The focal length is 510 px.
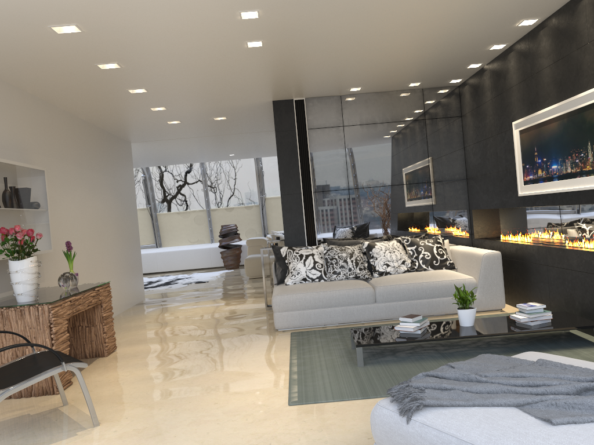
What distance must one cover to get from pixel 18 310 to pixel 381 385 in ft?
9.59

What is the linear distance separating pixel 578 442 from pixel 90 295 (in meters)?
4.39

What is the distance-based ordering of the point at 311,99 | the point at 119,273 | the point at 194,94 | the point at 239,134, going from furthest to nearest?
the point at 239,134
the point at 119,273
the point at 311,99
the point at 194,94

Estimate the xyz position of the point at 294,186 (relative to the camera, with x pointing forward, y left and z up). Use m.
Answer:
(7.12, 0.03, 0.49)

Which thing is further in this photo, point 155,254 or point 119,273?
point 155,254

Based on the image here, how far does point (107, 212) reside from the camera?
788 cm

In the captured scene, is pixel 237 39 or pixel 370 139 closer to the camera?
pixel 237 39

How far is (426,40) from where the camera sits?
5107 millimetres

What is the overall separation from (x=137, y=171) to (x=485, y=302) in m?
11.1

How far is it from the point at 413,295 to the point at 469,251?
1.04m

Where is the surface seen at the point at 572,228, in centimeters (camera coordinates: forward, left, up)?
(531, -284, -6)

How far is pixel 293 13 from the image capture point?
4.13 m

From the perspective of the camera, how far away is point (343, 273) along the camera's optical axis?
20.4 ft

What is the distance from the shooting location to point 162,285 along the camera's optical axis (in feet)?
37.7

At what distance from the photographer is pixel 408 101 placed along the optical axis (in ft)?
23.4

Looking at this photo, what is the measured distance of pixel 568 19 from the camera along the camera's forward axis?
4409mm

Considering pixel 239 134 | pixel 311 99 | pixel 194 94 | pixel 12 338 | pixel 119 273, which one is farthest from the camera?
pixel 239 134

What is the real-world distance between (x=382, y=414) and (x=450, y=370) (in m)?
0.37

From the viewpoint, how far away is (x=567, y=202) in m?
4.67

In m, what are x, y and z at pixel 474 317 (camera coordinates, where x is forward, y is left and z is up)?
(4.46, -1.54, -0.82)

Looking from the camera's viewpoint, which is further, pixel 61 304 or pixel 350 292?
pixel 350 292

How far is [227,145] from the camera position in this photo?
10773mm

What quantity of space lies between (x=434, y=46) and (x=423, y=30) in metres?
0.54
